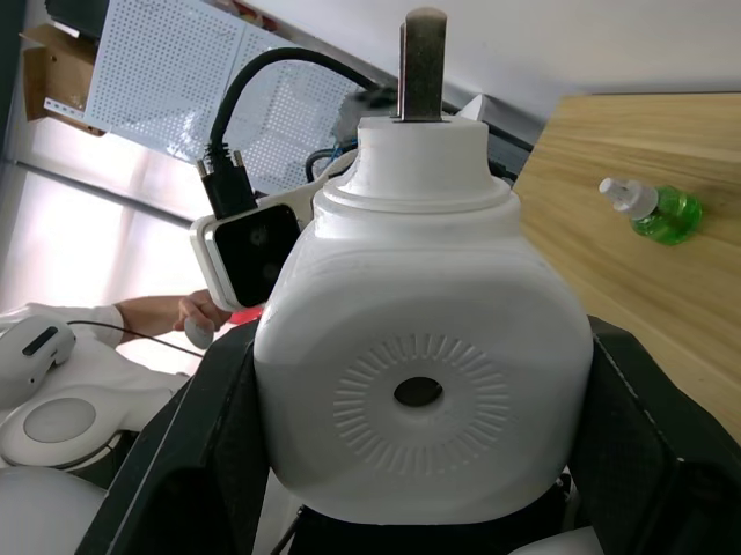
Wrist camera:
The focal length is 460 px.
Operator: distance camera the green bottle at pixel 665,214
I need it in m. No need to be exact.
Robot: 0.36 m
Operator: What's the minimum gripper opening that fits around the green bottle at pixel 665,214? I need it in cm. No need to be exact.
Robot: 4 cm
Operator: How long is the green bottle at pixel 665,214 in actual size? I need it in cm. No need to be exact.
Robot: 8 cm
